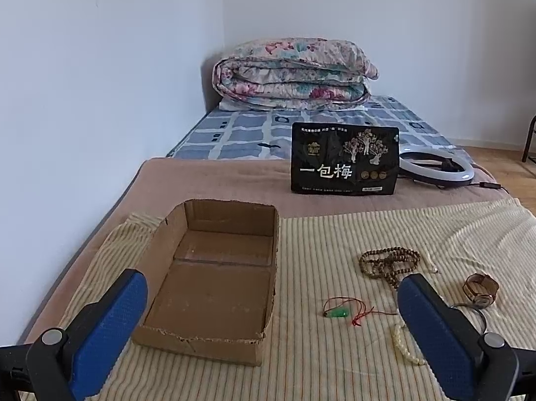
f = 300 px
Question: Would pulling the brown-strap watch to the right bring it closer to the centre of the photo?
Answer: No

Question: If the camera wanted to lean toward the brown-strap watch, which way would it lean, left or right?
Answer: Right

